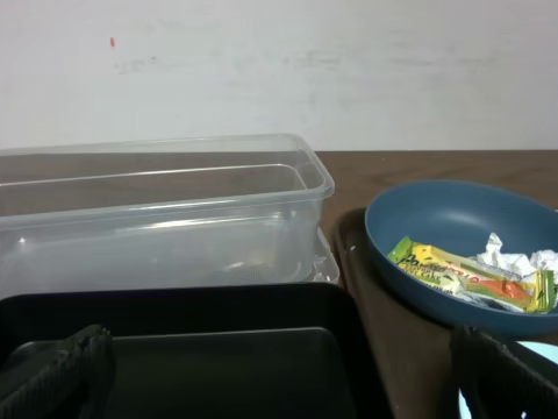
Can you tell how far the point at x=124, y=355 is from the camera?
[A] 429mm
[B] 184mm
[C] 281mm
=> C
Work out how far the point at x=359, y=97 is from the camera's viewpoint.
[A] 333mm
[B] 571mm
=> B
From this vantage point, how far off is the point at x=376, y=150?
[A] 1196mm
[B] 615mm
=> B
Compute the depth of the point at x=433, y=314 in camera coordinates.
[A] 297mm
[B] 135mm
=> A
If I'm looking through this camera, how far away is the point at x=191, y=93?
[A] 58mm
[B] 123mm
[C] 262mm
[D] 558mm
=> D
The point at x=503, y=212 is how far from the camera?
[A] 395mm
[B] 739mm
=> A
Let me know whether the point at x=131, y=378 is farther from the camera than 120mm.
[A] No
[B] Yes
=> B
